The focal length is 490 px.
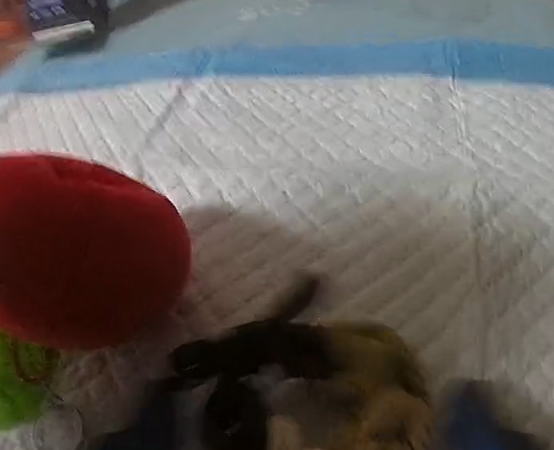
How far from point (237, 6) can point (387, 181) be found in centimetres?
21.2

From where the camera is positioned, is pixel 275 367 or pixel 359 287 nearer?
pixel 275 367

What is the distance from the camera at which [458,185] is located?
0.563ft

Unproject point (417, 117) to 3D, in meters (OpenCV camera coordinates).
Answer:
(0.060, -0.047, 0.203)

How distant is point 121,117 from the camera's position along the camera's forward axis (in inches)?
9.36

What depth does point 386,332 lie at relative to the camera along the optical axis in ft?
0.377

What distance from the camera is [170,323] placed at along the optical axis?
14.8 cm

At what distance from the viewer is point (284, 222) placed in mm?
171

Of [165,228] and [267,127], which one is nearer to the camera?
[165,228]

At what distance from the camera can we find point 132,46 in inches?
11.87

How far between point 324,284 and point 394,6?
22.5 cm

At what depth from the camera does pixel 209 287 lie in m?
0.156

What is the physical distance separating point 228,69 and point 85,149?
0.282 ft

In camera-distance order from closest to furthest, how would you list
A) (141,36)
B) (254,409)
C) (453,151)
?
1. (254,409)
2. (453,151)
3. (141,36)

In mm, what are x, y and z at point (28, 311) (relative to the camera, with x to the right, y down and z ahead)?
(-59, 19, 104)

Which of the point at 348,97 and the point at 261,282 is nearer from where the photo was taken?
the point at 261,282

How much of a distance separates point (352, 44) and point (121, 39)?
0.163 m

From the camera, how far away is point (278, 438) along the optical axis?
0.099 metres

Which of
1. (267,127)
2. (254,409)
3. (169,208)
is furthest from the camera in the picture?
(267,127)

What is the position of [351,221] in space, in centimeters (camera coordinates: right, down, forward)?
(2.5, -0.1, 16.7)

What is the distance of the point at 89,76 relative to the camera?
0.922 feet

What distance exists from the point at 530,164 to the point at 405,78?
0.258 feet

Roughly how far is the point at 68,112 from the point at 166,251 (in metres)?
0.175
